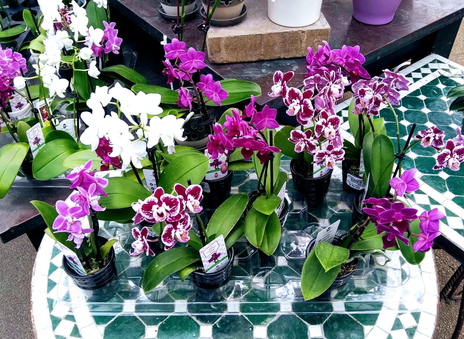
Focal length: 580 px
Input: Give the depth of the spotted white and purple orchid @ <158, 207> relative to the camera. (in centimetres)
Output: about 75.9 centimetres
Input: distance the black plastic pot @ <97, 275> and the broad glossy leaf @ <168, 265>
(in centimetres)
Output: about 12.2 centimetres
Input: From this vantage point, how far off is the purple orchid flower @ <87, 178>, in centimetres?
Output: about 80.2 centimetres
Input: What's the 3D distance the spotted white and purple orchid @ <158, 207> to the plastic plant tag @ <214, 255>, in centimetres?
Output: about 17.0 centimetres
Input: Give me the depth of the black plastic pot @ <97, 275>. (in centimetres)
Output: about 92.7 centimetres
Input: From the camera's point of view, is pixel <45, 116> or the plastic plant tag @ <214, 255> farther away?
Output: pixel <45, 116>
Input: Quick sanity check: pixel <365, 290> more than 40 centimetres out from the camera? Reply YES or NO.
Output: YES
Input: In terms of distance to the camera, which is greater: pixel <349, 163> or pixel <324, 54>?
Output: pixel <349, 163>
